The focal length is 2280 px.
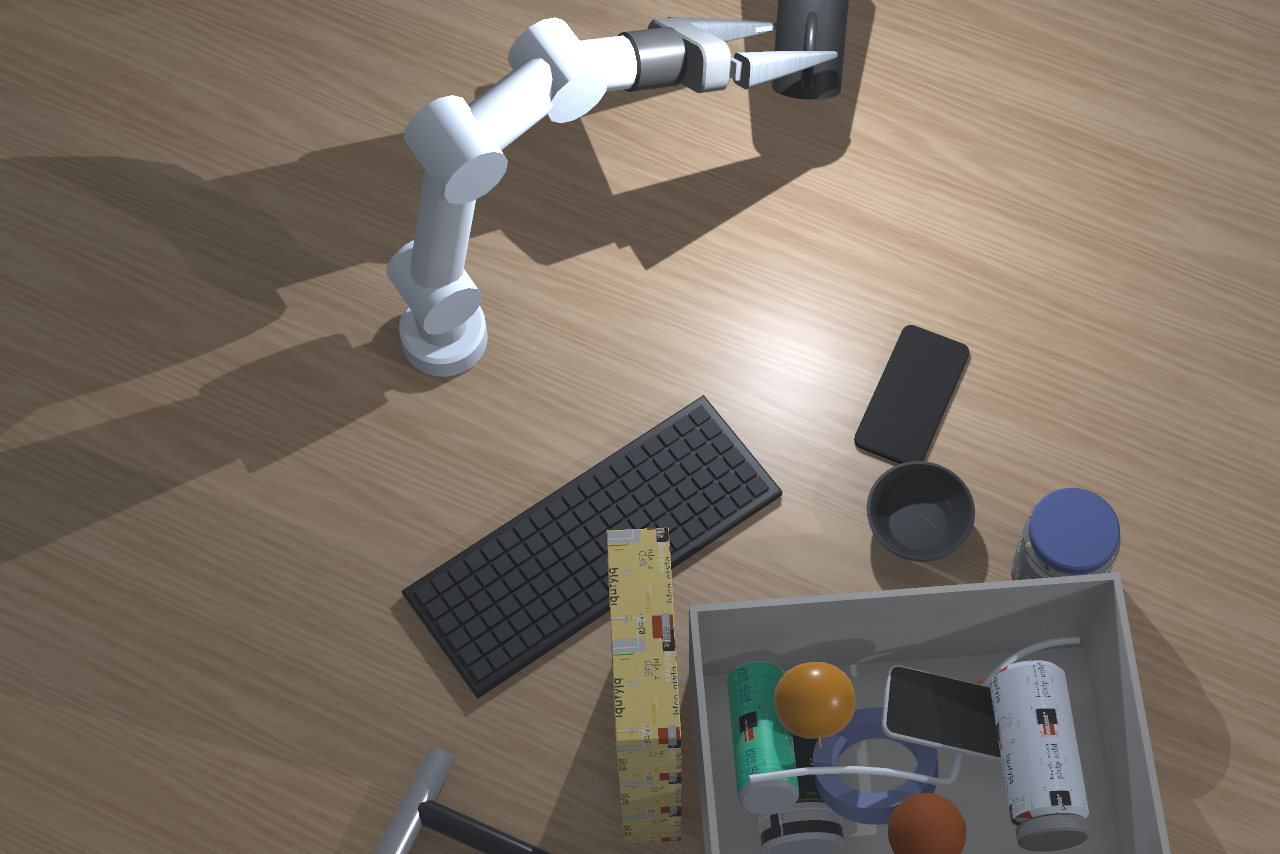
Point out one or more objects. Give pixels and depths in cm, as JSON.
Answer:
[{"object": "phone", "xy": [911, 395], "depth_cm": 226.8}, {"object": "jar", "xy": [1040, 756], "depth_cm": 192.0}]

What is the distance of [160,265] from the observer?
2.359 m

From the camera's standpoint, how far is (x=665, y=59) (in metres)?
2.144

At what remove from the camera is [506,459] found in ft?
7.396

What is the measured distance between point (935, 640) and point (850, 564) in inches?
5.17

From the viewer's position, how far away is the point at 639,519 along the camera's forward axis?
86.80 inches

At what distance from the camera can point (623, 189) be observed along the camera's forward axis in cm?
239.0

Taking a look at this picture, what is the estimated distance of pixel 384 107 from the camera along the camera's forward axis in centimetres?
244.1

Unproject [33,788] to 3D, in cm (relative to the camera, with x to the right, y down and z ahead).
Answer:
(-56.2, 33.5, 211.4)

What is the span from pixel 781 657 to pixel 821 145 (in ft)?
1.942

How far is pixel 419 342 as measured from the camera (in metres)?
2.274

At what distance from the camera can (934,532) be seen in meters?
2.207

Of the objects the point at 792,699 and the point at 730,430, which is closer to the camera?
the point at 792,699

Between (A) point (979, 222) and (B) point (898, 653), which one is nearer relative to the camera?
(B) point (898, 653)

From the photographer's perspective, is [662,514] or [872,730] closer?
[872,730]

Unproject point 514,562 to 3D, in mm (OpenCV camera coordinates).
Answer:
(-121, 130, 2190)

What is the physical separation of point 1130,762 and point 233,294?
3.317 feet

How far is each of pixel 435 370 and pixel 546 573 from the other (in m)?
0.247
